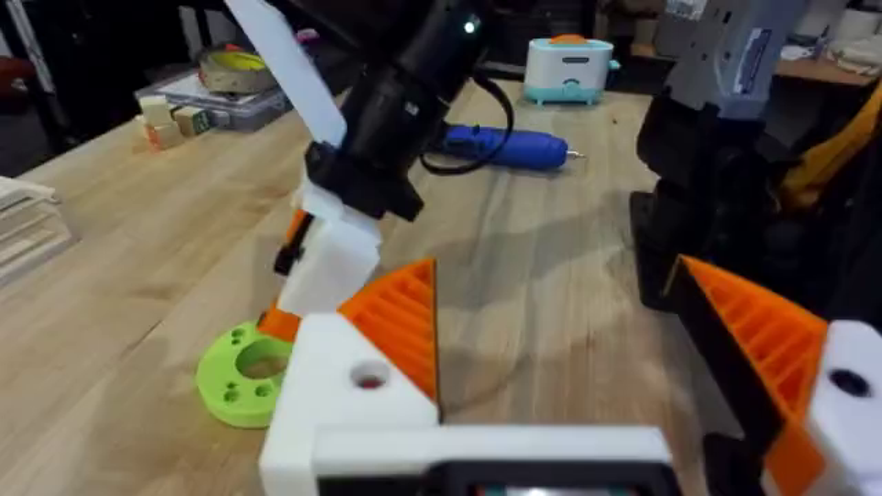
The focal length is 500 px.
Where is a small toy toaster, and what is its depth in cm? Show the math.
Location: (571, 69)
Endpoints: (525, 69), (608, 69)
Apparent size = 608 − 525 = 83 px
Physical size ≈ 13.4 cm
Distance = focal length × physical size ÷ apparent size = 500 × 13.4 ÷ 83 = 80.7 cm
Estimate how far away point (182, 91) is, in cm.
72.9
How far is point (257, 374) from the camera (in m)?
0.356
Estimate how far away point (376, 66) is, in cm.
28.6
